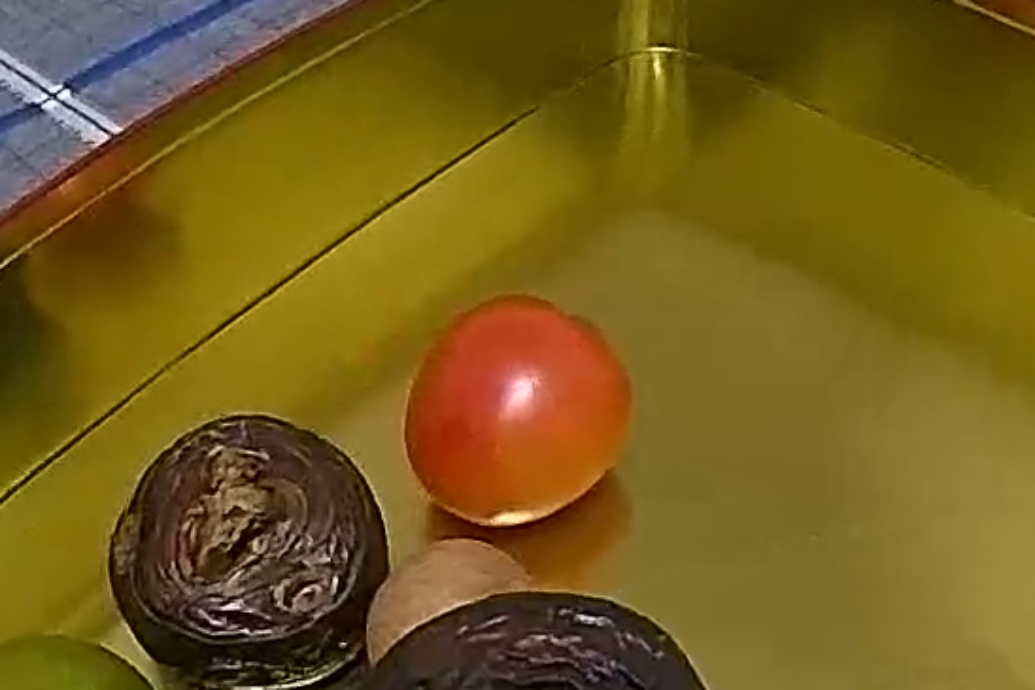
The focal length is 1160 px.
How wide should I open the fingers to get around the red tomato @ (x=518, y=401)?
Somewhere near 1.3 inches.
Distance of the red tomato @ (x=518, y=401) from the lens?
The depth is 6.3 inches.
